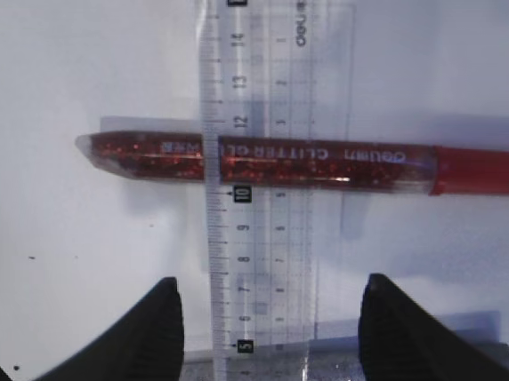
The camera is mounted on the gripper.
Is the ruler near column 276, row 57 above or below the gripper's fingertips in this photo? Above
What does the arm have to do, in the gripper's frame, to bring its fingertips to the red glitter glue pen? Left 30 millimetres, then up 32 millimetres, then forward 19 millimetres
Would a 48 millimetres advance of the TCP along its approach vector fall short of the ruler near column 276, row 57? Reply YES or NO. NO
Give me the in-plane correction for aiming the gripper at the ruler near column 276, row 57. Right 3 millimetres, then up 58 millimetres
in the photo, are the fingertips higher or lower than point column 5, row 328 Higher
